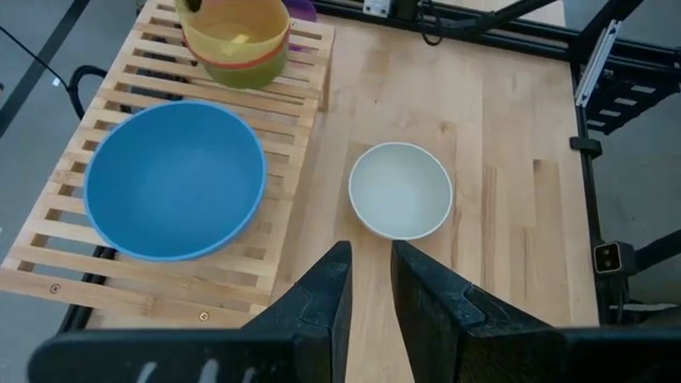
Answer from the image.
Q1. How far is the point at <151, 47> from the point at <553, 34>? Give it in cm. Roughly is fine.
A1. 76

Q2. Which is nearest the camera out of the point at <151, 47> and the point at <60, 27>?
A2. point at <151, 47>

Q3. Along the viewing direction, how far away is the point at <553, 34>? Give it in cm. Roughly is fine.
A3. 72

